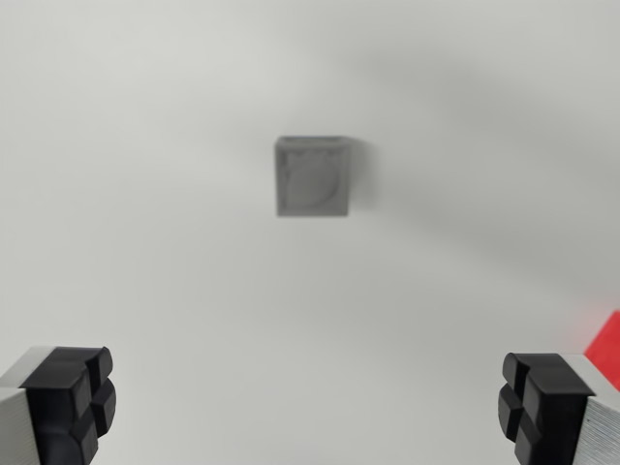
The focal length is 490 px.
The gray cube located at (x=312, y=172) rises 5 centimeters from the work surface.
